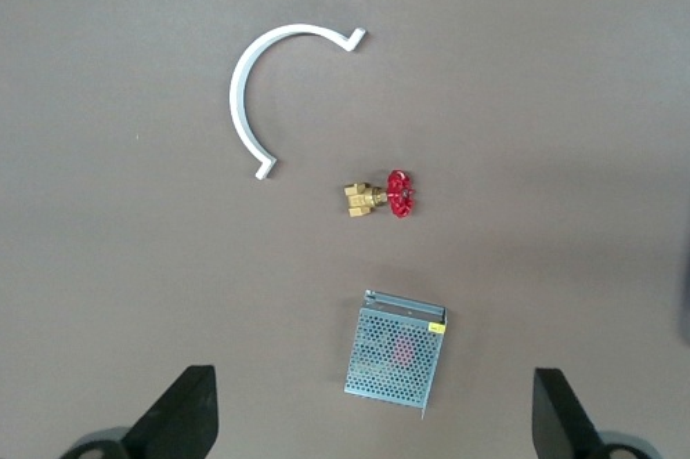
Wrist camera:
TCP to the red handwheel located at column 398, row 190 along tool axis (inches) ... 16
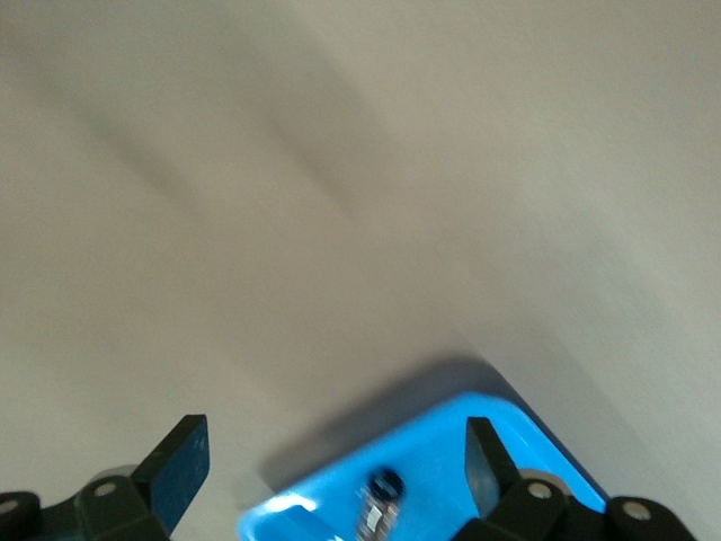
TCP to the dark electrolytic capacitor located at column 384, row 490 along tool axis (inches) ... 6
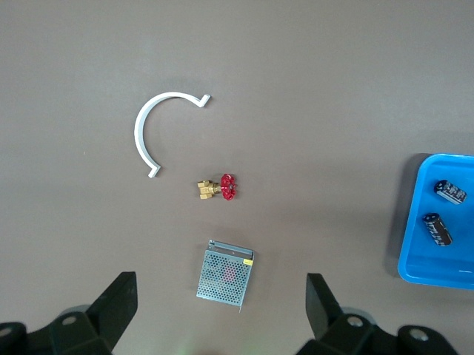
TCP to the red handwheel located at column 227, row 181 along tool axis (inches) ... 15
